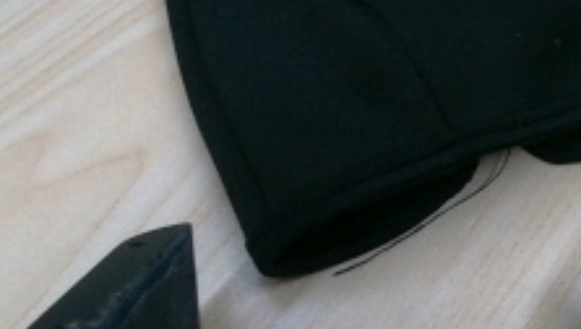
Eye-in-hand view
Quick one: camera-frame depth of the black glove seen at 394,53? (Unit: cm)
It's 10 cm away.
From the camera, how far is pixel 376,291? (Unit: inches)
Pixel 376,291 sits about 4 in away.
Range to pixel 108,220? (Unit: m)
About 0.12 m.
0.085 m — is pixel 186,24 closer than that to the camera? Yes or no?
No.
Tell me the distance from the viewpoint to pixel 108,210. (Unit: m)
Depth: 0.12 m.
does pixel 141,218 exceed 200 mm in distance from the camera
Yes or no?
No.
